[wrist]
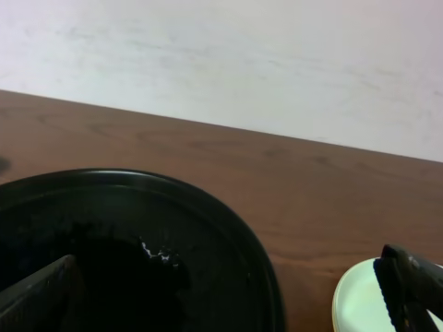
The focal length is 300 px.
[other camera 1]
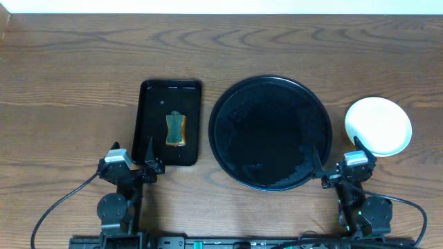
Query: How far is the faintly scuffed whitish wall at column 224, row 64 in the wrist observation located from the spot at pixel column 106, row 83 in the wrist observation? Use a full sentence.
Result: Measured in 3D, the distance from the faintly scuffed whitish wall at column 224, row 64 in the wrist observation to the spot at pixel column 106, row 83 in the wrist observation is 25.2 cm.
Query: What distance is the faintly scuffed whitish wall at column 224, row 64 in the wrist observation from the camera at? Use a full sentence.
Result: The camera is separated from the faintly scuffed whitish wall at column 224, row 64 in the wrist observation by 56.3 cm.
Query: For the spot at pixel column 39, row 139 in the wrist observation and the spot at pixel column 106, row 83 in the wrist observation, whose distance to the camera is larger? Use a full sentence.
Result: For the spot at pixel column 39, row 139 in the wrist observation versus the spot at pixel column 106, row 83 in the wrist observation, the deeper object is the spot at pixel column 106, row 83 in the wrist observation.
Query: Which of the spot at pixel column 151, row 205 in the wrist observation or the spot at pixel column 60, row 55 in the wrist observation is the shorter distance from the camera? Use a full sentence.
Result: Of the spot at pixel column 60, row 55 in the wrist observation and the spot at pixel column 151, row 205 in the wrist observation, the one nearer the lens is the spot at pixel column 151, row 205 in the wrist observation.
